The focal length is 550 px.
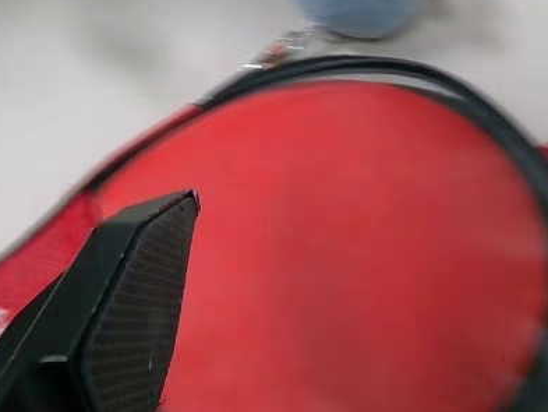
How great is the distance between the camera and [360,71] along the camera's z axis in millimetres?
234

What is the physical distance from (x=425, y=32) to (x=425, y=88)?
0.044m

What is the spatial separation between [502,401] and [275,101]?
136mm

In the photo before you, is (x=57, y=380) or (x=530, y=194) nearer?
(x=57, y=380)

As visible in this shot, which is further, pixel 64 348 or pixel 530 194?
pixel 530 194

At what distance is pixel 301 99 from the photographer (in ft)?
0.733

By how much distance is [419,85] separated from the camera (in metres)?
0.227

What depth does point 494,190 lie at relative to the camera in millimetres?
194

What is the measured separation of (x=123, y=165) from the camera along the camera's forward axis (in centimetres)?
22.0

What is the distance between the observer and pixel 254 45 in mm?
263

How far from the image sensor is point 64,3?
11.73 inches

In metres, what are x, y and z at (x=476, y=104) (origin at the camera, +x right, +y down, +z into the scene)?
(0.084, -0.042, 0.219)

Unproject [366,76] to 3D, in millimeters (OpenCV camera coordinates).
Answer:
(40, -56, 231)

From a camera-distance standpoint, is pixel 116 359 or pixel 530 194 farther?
pixel 530 194

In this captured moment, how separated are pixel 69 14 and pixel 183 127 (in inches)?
4.81

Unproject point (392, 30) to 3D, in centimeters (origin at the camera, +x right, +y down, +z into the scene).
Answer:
(5.6, -8.2, 24.9)

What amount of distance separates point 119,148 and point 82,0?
4.17 inches

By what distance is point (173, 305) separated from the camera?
95mm

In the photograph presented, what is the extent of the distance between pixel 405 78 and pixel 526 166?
64 mm

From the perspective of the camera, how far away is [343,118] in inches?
8.54
